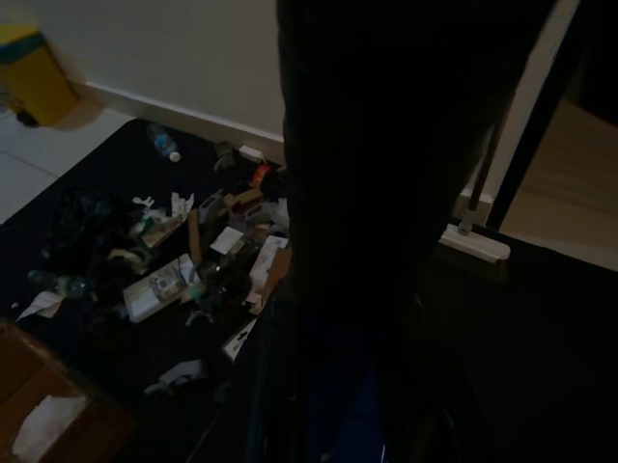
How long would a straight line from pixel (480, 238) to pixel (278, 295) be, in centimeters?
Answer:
87.7cm.
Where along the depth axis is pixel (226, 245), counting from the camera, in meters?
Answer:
0.912m.
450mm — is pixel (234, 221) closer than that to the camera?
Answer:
No.
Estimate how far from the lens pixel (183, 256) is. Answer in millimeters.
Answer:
996mm.
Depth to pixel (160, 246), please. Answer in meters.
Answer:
1.045m.
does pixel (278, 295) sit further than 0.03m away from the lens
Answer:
Yes.
